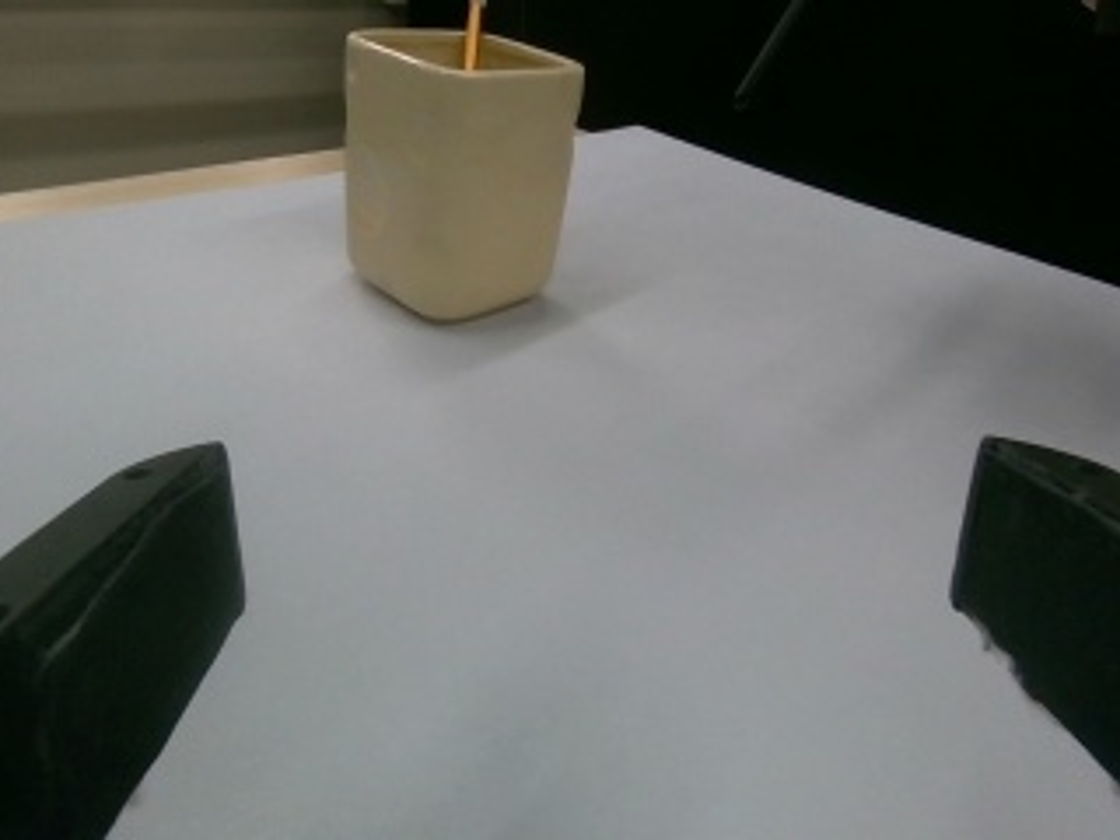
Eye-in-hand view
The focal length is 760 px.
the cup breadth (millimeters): 97
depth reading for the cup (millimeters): 291
